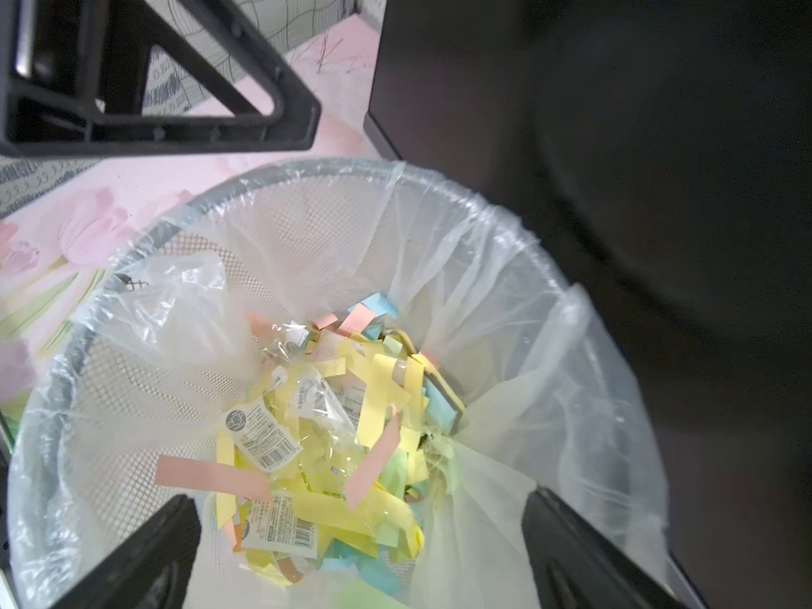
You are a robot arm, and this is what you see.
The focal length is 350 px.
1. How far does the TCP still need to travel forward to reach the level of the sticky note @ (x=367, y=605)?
approximately 3.6 centimetres
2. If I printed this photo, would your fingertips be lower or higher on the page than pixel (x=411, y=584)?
higher
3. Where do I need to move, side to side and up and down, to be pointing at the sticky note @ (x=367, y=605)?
right 0.4 centimetres and down 12.0 centimetres
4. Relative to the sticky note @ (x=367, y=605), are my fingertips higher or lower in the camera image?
higher
